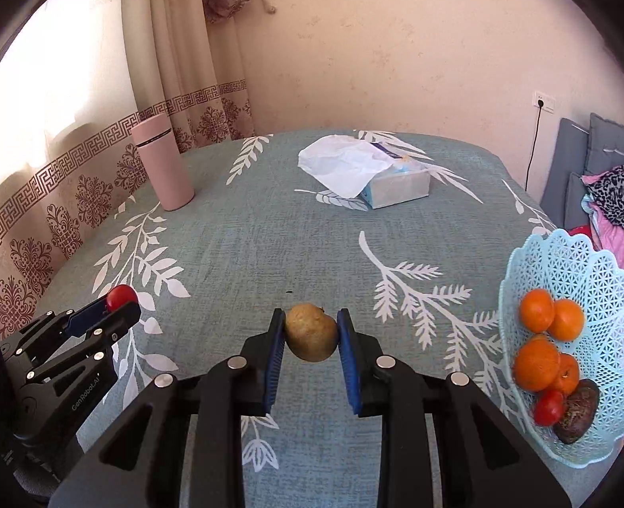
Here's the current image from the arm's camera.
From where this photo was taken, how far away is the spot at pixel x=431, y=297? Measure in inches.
Maybe 7.7 in.

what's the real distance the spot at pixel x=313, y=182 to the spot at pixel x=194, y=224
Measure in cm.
roughly 18.4 cm

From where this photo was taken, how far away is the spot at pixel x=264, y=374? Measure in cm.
Approximately 7.4 cm.

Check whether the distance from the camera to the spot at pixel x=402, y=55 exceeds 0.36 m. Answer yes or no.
Yes

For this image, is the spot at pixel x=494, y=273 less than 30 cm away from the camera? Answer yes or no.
Yes

